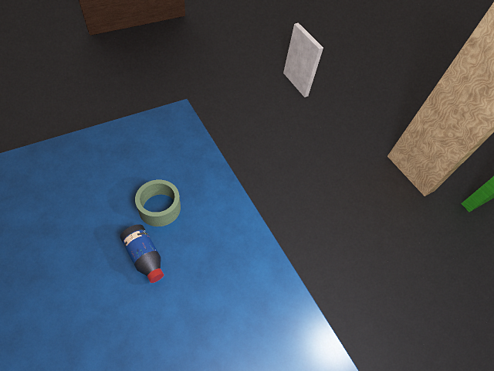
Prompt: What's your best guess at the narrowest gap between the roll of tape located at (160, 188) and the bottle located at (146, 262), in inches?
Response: 0.7

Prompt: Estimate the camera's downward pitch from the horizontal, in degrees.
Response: 56

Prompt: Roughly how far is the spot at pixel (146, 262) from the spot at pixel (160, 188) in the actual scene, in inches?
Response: 7.6

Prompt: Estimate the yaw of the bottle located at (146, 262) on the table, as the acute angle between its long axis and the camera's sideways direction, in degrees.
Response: 56

